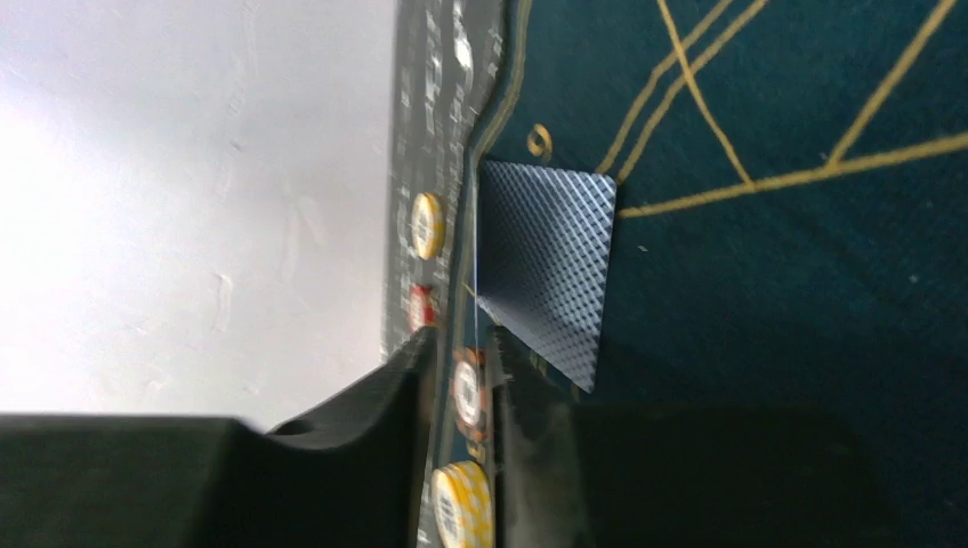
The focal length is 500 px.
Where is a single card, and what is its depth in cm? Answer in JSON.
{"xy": [549, 268], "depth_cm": 16.7}
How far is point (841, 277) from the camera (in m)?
0.08
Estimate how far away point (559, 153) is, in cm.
15.9
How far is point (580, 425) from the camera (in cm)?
3.4
